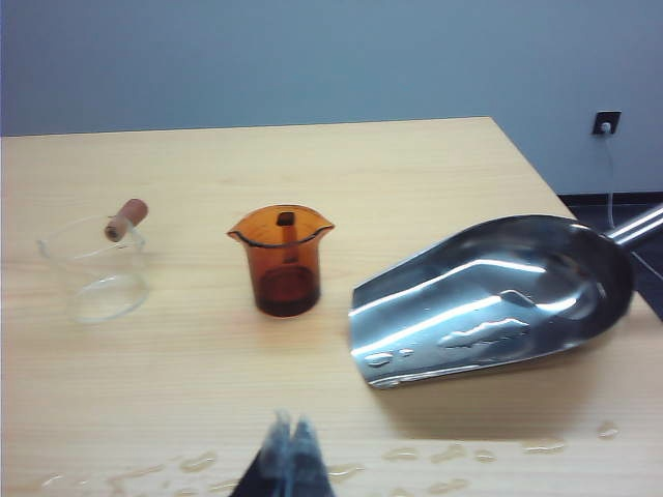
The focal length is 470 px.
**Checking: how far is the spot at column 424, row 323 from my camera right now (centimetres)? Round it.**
30 centimetres

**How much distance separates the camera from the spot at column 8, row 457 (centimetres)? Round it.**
25 centimetres

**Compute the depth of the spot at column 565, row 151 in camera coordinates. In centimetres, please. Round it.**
177 centimetres

